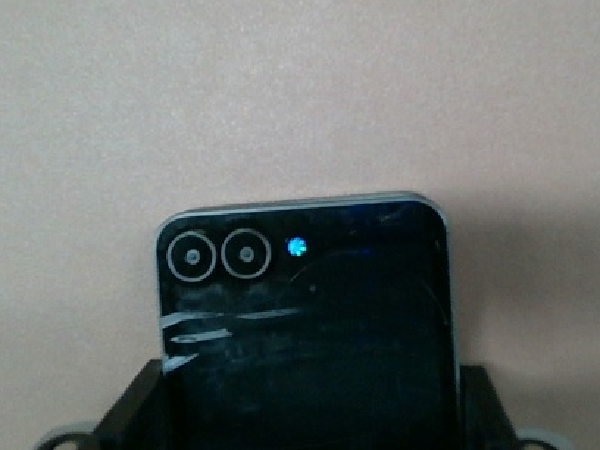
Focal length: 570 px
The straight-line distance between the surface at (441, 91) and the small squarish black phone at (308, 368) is 8 cm.
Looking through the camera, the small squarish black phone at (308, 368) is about 15 cm away.
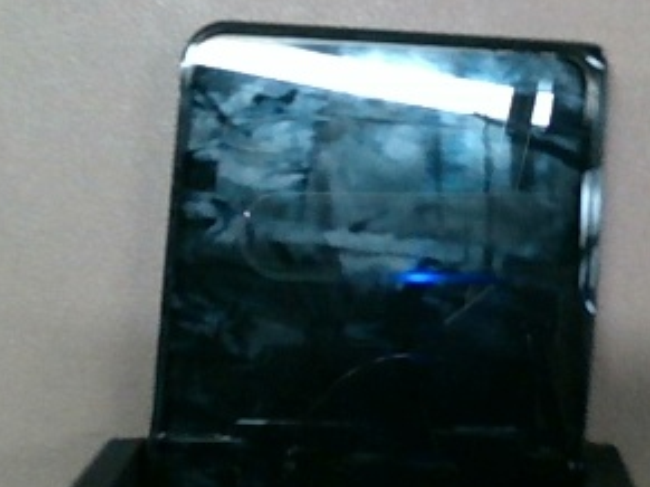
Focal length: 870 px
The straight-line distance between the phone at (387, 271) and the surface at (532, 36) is 5 cm.
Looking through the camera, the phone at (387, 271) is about 14 cm away.
